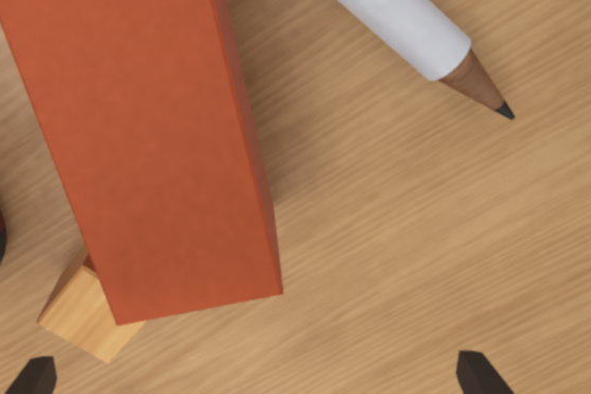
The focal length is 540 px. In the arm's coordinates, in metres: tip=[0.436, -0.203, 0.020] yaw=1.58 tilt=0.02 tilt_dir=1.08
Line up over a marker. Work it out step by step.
Marker: pixel (383, 0)
Going straight down, the gripper lands at: (254, 298)
Gap right in the picture ~ 0.042 m
Gap up in the picture ~ 0.083 m
Picture right, in the arm's axes = (cos(yaw), sin(yaw)) = (cos(1.58), sin(1.58)) = (-0.009, 1.000)
Picture up, in the arm's axes = (-sin(yaw), cos(yaw)) = (-1.000, -0.009)
Move = gap right * picture right + gap up * picture up = 0.042 * (-0.009, 1.000) + 0.083 * (-1.000, -0.009) = (-0.083, 0.041) m
Target = tip + move = (0.436, -0.203) + (-0.083, 0.041) = (0.353, -0.162) m
Distance to move = sqrt((-0.083)**2 + 0.041**2) = 0.093 m
Already lined up (within 0.02 m)? 0.093 >= 0.02, so no
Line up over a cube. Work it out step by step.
Cube: pixel (84, 312)
Going straight down, the gripper lands at: (254, 298)
Gap right in the picture ~ -0.060 m
Gap up in the picture ~ -0.022 m
Picture right, in the arm's axes = (cos(yaw), sin(yaw)) = (cos(1.58), sin(1.58)) = (-0.009, 1.000)
Picture up, in the arm's axes = (-sin(yaw), cos(yaw)) = (-1.000, -0.009)
Move = gap right * picture right + gap up * picture up = -0.060 * (-0.009, 1.000) + (-0.022) * (-1.000, -0.009) = (0.023, -0.060) m
Target = tip + move = (0.436, -0.203) + (0.023, -0.060) = (0.459, -0.263) m
Distance to move = sqrt(0.023**2 + (-0.060)**2) = 0.064 m
Already lined up (within 0.02 m)? 0.064 >= 0.02, so no
